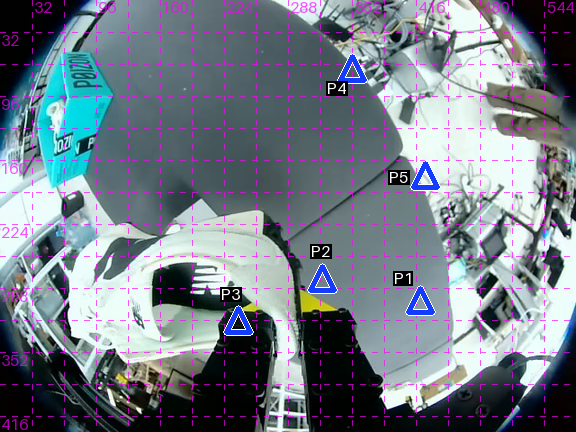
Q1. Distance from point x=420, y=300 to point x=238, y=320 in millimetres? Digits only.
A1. 640

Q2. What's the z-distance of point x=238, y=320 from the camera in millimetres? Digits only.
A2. 78

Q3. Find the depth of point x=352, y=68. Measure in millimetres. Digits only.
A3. 245

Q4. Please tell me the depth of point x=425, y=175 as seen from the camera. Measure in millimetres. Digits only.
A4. 1029

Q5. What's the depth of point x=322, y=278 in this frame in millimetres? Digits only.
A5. 431

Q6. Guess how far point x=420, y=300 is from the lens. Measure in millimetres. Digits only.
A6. 473

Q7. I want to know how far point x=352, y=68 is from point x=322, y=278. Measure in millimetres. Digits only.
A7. 450

